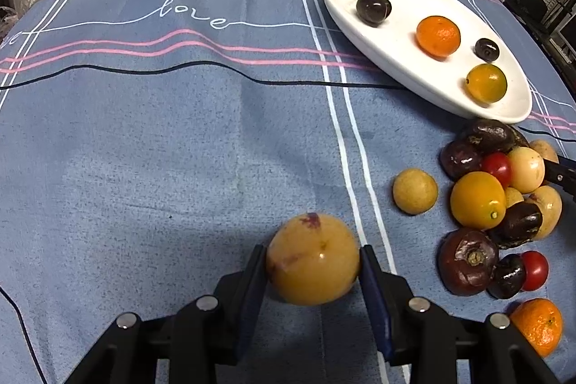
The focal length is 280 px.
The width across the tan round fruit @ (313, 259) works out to 0.038 metres.
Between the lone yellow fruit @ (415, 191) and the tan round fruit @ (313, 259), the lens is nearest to the tan round fruit.
